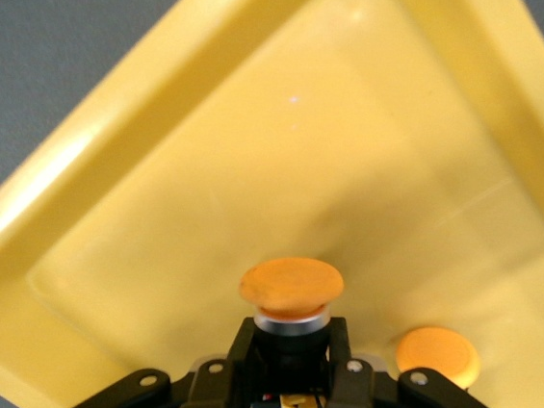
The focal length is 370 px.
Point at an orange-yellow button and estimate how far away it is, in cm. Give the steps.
Pixel: (290, 284)
Edge pixels: (239, 288), (343, 288)
Size in the image = 343 − 239 = 104 px
Real size ≈ 3.9 cm
Depth = focal length × real size ÷ size in the image = 370 × 3.9 ÷ 104 = 13.9 cm
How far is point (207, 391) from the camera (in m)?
0.103
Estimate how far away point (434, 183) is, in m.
0.175
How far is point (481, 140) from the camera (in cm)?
16.9
